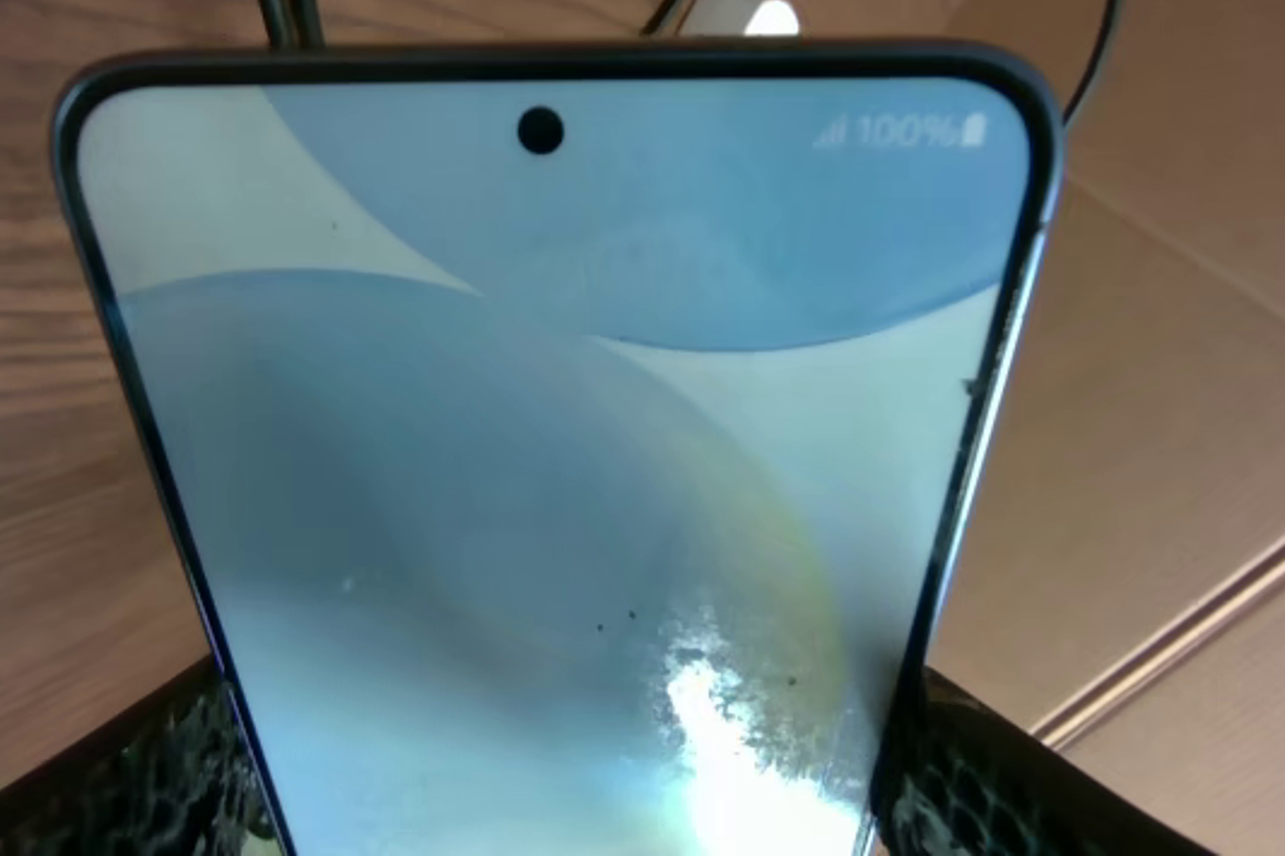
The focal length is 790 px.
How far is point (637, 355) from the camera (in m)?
0.066
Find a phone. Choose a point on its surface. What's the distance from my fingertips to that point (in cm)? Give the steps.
Where the fingertips would meet: pixel (575, 700), depth ≈ 9.5 cm
Phone: pixel (558, 471), depth ≈ 7.2 cm
Ahead = object depth - fingertip depth = 7.2 - 9.5 = -2.3 cm
Right of the fingertips ≈ -0.1 cm
Down from the fingertips ≈ -2.9 cm
Total distance = √(ahead² + right² + down²) = √((-2.3)² + (-0.1)² + (-2.9)²) = 3.7 cm
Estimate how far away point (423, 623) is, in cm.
8.1
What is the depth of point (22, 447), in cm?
18.8
